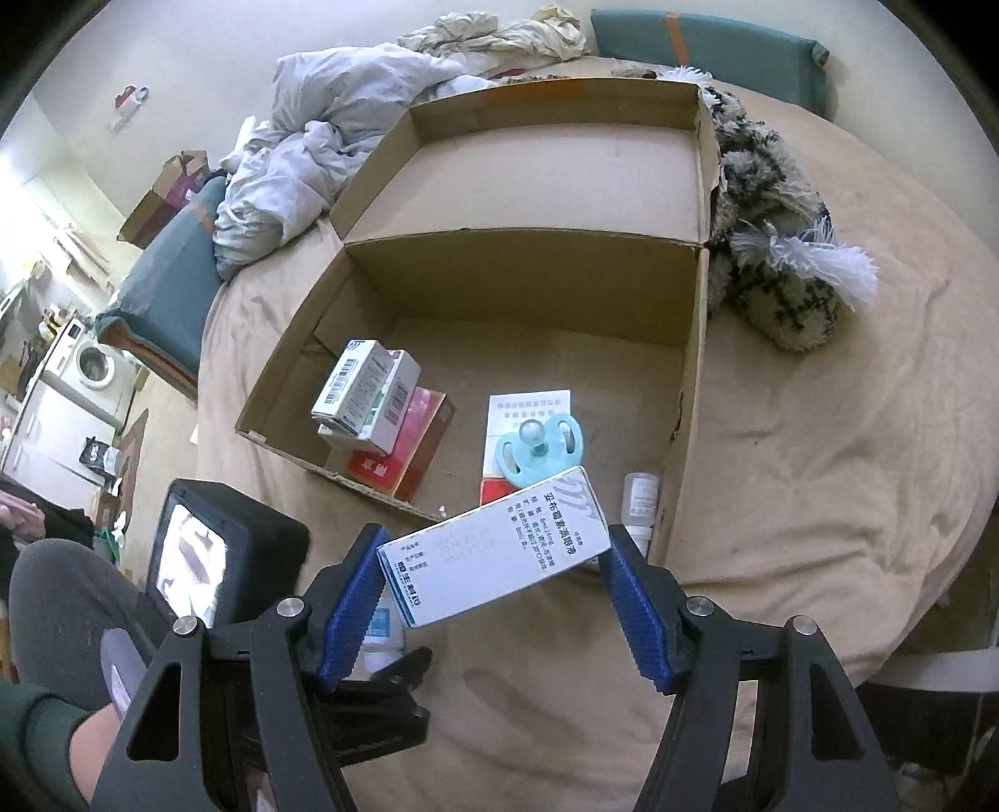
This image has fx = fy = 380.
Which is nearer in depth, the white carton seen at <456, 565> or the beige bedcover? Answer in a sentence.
In the comparison between the white carton seen at <456, 565> and the beige bedcover, the closer to the camera is the white carton.
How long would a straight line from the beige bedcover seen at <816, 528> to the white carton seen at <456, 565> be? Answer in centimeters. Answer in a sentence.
The 3D distance between the beige bedcover seen at <816, 528> and the white carton seen at <456, 565> comes to 21.0 cm.
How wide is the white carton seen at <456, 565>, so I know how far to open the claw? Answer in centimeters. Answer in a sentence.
To grasp the white carton seen at <456, 565>, the gripper must open about 2.6 cm.
